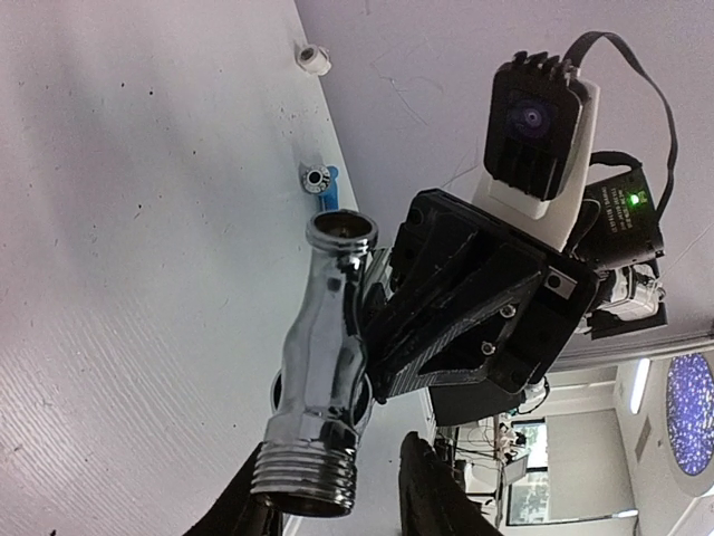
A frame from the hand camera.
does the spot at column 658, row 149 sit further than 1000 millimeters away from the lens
Nope.
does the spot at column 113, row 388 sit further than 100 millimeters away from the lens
Yep.
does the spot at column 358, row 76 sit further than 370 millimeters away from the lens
Yep.
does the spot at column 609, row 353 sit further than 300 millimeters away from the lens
Yep.
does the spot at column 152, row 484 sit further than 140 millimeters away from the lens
Yep.
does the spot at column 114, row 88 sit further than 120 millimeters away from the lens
Yep.
